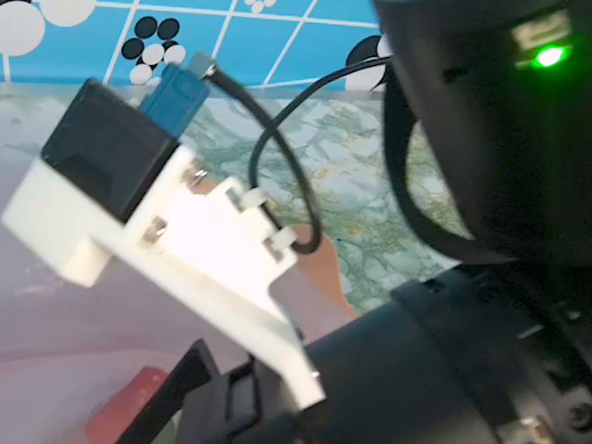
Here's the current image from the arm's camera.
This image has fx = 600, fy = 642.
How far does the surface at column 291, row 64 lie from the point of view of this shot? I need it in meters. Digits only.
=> 0.722
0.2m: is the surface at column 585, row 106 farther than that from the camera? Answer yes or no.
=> No.
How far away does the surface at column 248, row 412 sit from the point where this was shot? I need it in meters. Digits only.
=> 0.129
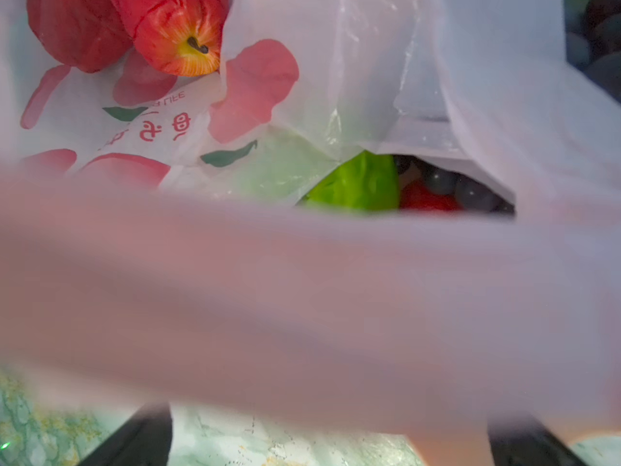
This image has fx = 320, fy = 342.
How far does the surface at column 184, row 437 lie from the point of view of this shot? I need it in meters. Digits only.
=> 0.254
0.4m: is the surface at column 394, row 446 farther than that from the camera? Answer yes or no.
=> No.
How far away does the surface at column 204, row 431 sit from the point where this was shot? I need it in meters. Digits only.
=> 0.248
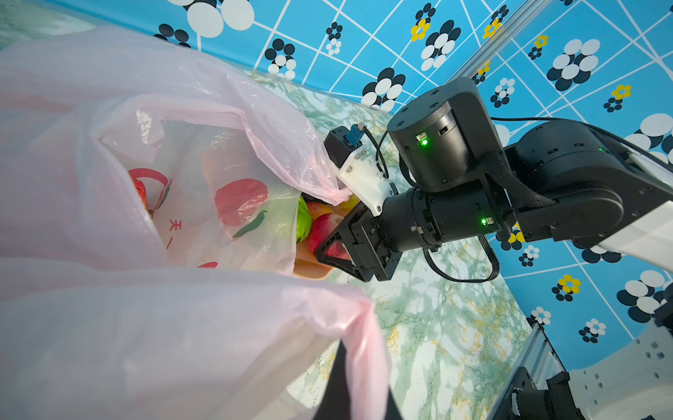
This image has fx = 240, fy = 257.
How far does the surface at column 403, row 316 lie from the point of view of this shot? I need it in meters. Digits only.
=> 0.423
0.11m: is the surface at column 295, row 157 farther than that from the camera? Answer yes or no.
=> Yes.
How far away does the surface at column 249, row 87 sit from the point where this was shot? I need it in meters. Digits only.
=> 0.219
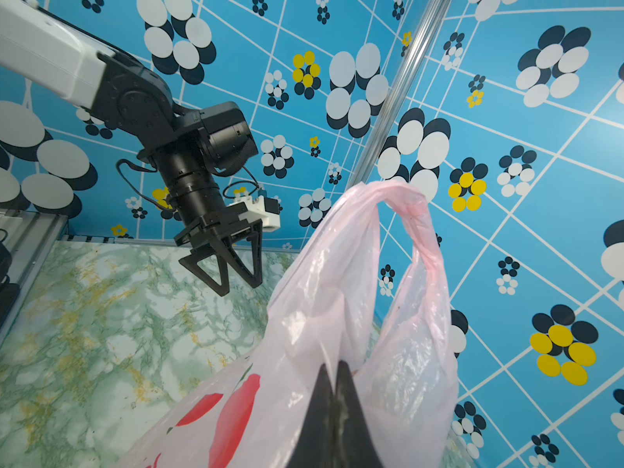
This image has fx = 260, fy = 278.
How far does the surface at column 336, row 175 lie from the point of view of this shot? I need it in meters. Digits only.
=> 0.861
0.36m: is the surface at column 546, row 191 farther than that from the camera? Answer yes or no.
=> Yes.
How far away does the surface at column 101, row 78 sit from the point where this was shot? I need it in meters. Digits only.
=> 0.259
